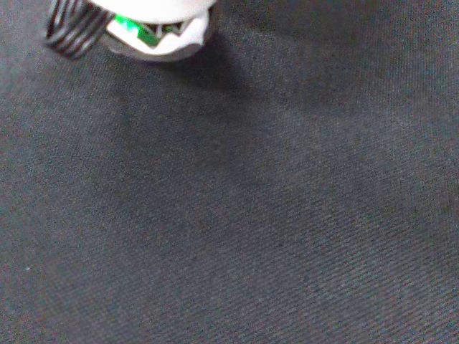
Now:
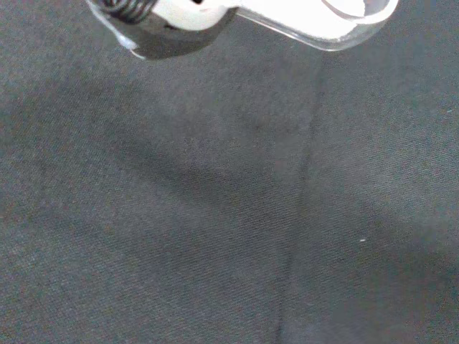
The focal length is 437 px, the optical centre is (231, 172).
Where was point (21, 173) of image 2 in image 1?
[98, 106]
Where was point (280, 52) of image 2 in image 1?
out of view
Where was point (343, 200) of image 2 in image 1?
out of view
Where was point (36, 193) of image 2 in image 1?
[120, 128]
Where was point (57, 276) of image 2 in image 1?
[161, 227]
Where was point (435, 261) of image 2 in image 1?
out of view
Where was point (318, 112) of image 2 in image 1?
out of view
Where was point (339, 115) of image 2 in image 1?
out of view
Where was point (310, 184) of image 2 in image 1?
out of view
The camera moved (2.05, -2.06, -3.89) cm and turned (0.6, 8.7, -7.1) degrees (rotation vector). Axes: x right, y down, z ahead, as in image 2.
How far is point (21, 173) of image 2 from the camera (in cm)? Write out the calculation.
Same point in image 1: (98, 106)
Lens distortion: small
Without the rotation = (98, 106) rotated by (-0.6, -8.7, 7.1) degrees = (32, 86)
Parallax in y = 86 − 173 = -87 px
Pixels from centre = 86 − 172 = -86 px
Depth = (focal length × move down − pixels from centre × move ahead) ÷ parallax = (437 × (-2.06) − (-86) × (-3.89)) ÷ (-87) = (-900.22 − 334.54) ÷ (-87) = -1234.76 ÷ (-87) = 14.2 cm
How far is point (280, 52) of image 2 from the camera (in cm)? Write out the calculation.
Same point in image 1: out of view, so can't triangulate
Depth ≈ 19.7 cm
